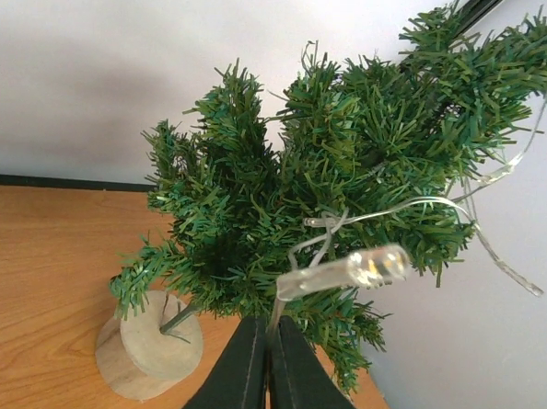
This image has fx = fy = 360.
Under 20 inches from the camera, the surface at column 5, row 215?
yes

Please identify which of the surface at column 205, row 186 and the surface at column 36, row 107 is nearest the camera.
the surface at column 205, row 186

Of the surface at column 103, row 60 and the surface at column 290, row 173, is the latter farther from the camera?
no

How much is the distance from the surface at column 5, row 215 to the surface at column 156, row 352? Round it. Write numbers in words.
eight inches

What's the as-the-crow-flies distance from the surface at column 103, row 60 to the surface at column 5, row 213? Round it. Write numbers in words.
seven inches

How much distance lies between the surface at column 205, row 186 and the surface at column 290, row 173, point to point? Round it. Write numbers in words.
two inches

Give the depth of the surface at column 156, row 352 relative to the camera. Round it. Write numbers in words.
thirteen inches

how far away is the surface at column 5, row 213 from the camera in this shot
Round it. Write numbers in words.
fourteen inches

